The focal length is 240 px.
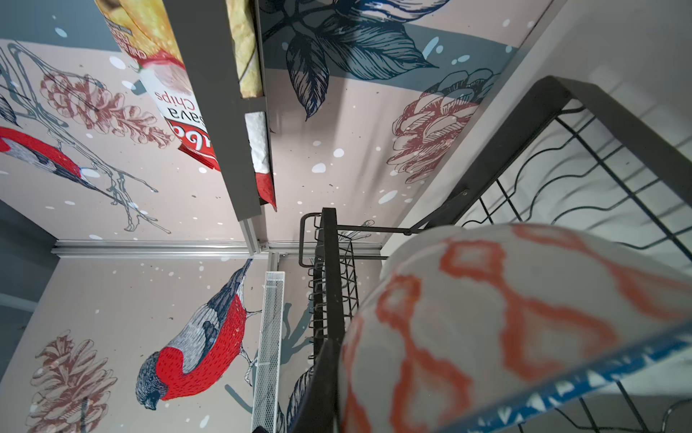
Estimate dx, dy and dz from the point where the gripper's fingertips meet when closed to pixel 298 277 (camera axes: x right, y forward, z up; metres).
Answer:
(-0.148, 0.692, -0.144)

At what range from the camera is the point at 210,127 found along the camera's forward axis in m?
0.226

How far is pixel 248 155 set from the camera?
0.271 m

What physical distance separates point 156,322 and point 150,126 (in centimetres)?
51.1

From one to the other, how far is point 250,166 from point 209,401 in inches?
24.78

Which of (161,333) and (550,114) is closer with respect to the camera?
(550,114)

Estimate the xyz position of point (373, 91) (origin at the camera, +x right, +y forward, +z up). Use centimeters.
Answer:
(4.7, 40.1, 18.8)

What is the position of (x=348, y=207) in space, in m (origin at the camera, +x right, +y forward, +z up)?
(0.011, 0.672, 0.015)

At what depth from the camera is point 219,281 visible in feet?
2.419

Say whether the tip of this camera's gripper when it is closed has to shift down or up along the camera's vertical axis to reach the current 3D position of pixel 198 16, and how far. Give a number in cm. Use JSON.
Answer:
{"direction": "up", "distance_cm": 17.3}

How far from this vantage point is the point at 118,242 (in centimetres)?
71.0

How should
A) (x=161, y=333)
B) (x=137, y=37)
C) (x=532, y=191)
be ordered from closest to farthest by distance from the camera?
1. (x=137, y=37)
2. (x=532, y=191)
3. (x=161, y=333)

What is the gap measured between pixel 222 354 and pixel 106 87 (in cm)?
60.8

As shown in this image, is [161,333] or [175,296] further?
[175,296]

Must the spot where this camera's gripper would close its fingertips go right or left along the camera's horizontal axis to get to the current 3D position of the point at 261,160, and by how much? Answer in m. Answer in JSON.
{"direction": "left", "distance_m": 0.095}

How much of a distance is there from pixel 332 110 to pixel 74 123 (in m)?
0.440

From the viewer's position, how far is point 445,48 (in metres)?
0.351

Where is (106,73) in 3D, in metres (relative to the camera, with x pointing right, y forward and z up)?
(-0.347, 0.354, 0.191)

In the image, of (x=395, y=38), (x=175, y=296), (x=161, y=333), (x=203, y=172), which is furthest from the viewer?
(x=175, y=296)

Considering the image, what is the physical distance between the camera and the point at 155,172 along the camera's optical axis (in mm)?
515

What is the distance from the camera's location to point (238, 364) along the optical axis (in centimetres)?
65.1

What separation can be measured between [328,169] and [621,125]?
0.445 metres

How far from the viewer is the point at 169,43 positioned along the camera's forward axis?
21.6 centimetres

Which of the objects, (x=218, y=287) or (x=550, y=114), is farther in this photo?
(x=218, y=287)

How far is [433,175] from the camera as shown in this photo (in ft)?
1.824

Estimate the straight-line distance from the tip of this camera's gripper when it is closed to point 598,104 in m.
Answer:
0.245

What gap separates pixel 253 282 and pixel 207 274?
5.41 inches
